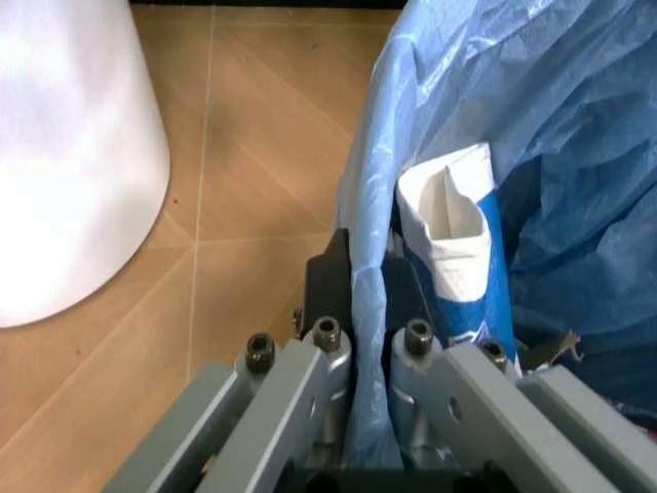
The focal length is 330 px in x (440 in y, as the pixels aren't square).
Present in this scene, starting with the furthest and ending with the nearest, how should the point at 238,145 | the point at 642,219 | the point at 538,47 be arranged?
the point at 238,145 > the point at 642,219 > the point at 538,47

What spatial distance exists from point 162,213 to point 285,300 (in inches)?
8.19

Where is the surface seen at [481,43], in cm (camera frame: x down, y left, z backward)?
(-6.8, -6.9, -14.6)

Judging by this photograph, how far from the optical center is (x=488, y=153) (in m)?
0.181

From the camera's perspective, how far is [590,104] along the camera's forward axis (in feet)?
0.562

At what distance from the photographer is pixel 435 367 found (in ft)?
0.264

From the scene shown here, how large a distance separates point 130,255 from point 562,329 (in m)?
0.480

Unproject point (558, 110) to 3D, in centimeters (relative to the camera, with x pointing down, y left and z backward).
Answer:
(-5.5, -12.4, -17.5)

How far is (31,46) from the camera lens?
261 mm

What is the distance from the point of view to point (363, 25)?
2.344 feet

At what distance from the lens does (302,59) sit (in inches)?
25.50

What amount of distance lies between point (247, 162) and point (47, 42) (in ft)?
0.947

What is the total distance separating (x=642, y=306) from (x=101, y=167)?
0.469 meters

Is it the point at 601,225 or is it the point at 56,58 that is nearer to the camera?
the point at 601,225

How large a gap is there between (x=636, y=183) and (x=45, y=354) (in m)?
0.556

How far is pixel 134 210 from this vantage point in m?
0.437

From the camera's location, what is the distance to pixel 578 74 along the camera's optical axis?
0.523ft

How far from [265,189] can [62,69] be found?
0.907ft

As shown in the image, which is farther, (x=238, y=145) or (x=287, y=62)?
(x=287, y=62)

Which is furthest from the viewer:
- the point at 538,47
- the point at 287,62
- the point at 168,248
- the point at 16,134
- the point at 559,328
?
the point at 287,62

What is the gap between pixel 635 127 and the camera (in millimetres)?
164

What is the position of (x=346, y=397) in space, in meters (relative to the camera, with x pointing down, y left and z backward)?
(0.032, -0.006, -0.094)

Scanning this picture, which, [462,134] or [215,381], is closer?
[215,381]
